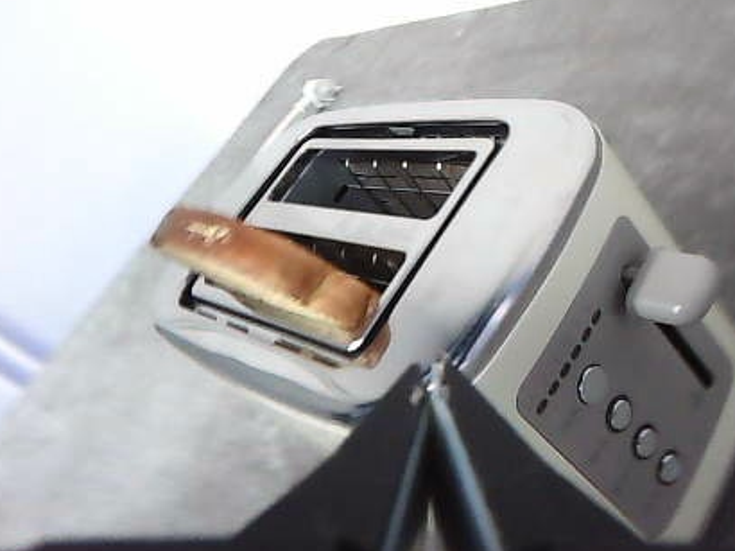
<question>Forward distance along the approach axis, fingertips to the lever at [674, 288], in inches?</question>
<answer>5.8</answer>
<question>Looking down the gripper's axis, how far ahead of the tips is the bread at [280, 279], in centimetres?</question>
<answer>16.1</answer>
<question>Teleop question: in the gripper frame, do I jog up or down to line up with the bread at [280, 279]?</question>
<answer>down</answer>
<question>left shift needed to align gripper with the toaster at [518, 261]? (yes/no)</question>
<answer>no</answer>
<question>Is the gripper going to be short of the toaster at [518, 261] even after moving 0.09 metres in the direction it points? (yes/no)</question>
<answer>yes</answer>
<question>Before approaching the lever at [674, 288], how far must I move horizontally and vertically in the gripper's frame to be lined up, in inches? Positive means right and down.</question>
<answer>3.3, 1.9</answer>
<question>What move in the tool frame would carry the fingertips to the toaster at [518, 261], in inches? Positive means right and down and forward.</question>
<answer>1.1, 1.4, 5.6</answer>
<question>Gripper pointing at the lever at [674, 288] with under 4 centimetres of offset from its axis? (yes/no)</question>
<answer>no</answer>
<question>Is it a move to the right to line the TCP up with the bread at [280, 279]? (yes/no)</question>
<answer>no</answer>
